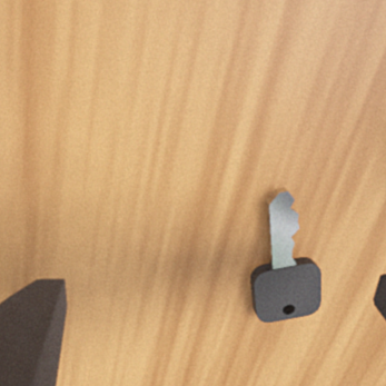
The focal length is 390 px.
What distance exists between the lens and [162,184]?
0.345 ft

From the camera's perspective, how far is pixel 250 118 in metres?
0.103

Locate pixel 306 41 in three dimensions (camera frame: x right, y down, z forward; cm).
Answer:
(2.5, -3.5, 9.8)

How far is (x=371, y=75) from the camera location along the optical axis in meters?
0.105

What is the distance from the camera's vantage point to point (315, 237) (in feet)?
0.399

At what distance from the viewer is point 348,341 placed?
0.466 ft

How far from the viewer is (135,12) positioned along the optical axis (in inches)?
3.44

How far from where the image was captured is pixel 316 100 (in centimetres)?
10.5

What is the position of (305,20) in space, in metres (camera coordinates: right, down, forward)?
(0.025, -0.039, 0.096)

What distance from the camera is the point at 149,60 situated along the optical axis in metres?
0.092

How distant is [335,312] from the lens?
0.444 feet
